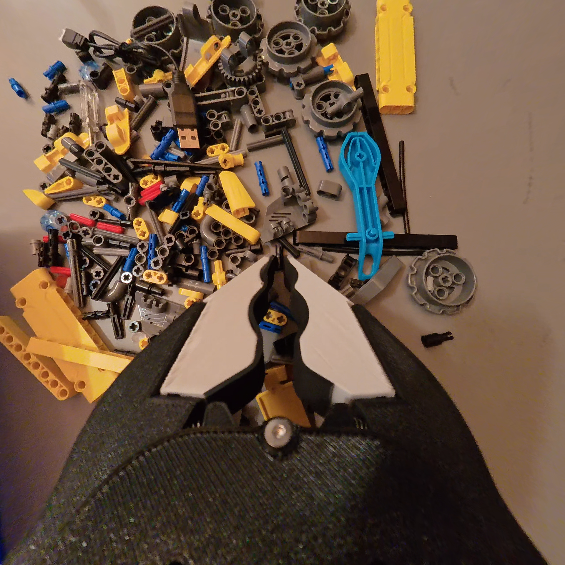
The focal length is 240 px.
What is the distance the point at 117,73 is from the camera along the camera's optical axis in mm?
166

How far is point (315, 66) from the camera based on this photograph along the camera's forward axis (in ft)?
0.565

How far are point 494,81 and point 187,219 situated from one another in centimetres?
23.6

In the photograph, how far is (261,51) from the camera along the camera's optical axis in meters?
0.165

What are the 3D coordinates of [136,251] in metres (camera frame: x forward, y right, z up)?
(0.153, -0.094, 0.020)

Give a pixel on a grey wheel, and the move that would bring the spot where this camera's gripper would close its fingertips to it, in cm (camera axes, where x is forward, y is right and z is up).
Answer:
(441, 281), offset (-1.3, 9.4, -1.4)

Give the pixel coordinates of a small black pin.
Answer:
(277,249)

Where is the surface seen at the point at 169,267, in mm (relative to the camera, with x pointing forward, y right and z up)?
(140, -67, 9)

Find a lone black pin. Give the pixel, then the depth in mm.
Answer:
[436, 338], 141 mm

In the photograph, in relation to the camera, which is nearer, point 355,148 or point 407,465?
point 407,465

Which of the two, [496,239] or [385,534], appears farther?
[496,239]

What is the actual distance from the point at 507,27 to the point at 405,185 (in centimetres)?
14.9

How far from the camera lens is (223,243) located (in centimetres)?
15.3

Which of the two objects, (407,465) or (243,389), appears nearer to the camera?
(407,465)

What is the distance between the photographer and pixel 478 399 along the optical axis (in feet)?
0.468

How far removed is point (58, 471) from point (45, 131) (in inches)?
8.67

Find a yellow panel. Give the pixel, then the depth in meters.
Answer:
[395,55], 0.164 meters

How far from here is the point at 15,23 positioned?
182 mm

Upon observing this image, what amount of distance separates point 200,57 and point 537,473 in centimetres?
34.0

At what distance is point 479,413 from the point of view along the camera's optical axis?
0.465 feet

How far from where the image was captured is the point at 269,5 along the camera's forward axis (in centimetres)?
18.0
